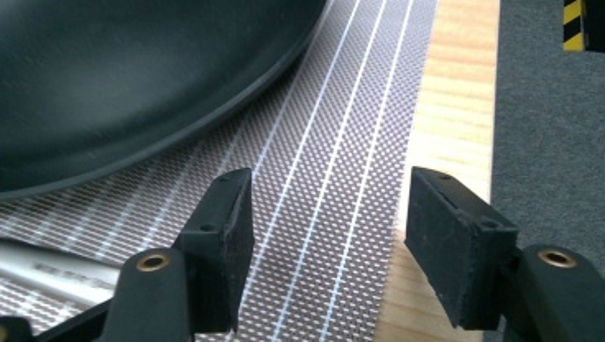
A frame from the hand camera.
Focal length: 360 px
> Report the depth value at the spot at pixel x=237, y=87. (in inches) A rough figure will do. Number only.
6
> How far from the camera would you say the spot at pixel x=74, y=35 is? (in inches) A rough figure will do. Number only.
7
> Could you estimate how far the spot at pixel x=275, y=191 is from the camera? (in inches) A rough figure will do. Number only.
5
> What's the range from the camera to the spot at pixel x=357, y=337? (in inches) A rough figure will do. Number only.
4
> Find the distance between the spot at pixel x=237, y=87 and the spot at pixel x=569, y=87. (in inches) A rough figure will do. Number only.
45
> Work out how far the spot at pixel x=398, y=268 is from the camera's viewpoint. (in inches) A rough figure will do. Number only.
4
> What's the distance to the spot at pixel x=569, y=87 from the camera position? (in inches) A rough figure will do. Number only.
38
